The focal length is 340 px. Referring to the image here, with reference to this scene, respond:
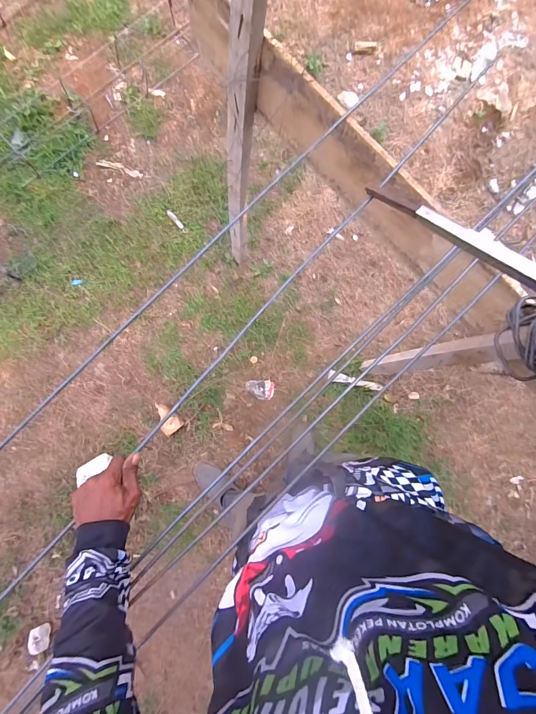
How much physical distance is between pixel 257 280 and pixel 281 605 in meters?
1.22

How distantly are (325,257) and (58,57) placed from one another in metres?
1.41

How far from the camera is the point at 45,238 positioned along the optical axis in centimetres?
135.1

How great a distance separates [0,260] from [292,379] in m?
1.23

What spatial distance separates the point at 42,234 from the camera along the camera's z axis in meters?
1.35

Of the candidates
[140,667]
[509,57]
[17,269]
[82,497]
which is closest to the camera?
[82,497]

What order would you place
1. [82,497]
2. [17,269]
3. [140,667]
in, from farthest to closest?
[17,269], [140,667], [82,497]

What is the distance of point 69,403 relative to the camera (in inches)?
50.74

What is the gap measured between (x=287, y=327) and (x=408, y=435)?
63.4 centimetres

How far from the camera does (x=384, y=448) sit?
1.29m

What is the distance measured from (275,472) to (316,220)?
1.05m

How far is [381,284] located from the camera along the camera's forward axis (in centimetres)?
139.8

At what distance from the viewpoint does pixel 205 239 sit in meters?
1.40

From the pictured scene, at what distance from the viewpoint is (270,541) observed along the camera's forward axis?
1.331ft

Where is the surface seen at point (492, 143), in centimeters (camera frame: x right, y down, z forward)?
(99.9, -95.0, 149.2)

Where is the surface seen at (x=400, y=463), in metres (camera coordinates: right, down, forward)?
(0.224, 0.180, 0.566)

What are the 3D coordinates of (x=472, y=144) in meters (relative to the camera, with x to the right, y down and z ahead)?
(0.899, -0.933, 1.473)

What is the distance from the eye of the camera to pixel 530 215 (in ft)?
4.88

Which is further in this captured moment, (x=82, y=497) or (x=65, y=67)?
(x=65, y=67)

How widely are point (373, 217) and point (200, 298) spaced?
32.64 inches

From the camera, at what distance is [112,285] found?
1.36m

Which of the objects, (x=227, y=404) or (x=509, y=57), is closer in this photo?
(x=227, y=404)

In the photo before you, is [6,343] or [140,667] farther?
[6,343]
